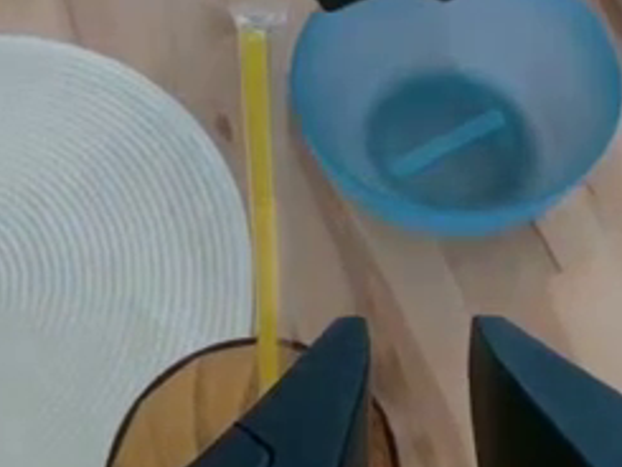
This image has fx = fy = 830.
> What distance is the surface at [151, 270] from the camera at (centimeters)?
45.4 cm
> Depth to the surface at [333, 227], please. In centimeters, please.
46.1 cm
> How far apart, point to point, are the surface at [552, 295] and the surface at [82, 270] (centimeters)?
25.3 cm
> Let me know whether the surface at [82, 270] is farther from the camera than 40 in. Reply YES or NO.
NO
